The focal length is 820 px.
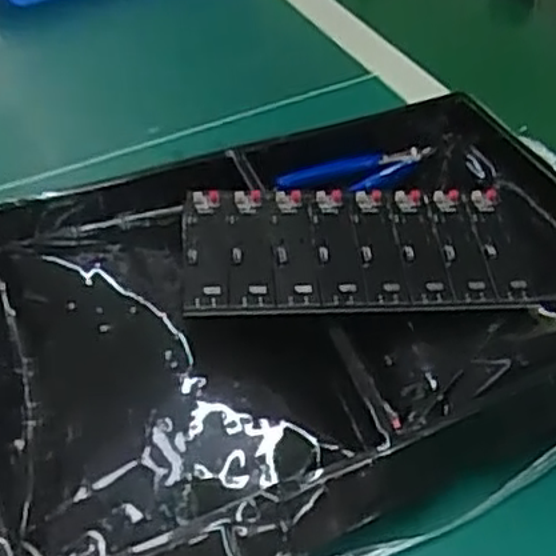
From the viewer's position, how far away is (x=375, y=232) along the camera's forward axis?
1.641 ft

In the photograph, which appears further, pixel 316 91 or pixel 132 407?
pixel 316 91

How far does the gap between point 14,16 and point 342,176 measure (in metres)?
0.475

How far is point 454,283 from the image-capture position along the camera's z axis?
46.8 cm

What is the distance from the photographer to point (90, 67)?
79.3 centimetres

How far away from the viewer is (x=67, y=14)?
85.6cm

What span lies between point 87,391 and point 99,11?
1.619 feet

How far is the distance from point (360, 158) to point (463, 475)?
0.263 metres

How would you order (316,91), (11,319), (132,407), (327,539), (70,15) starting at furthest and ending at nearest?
(70,15), (316,91), (11,319), (132,407), (327,539)

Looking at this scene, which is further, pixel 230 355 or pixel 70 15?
pixel 70 15

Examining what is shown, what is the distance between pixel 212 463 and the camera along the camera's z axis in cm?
41.2

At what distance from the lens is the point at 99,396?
0.462 m

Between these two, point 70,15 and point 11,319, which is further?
point 70,15

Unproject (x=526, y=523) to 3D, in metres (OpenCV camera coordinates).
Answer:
(0.122, 0.120, 0.398)

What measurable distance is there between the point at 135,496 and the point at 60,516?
3.8 centimetres

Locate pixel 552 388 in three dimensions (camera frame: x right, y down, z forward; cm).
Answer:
(14.0, 5.7, 41.3)

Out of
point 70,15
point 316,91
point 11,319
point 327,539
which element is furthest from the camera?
point 70,15

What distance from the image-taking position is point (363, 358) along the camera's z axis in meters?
0.452

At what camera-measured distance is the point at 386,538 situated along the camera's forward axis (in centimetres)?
39.6

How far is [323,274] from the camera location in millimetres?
468

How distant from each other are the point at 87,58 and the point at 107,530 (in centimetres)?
52.1

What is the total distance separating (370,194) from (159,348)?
0.159 meters

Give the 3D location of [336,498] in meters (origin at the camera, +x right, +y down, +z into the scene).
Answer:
(0.028, 0.102, 0.386)
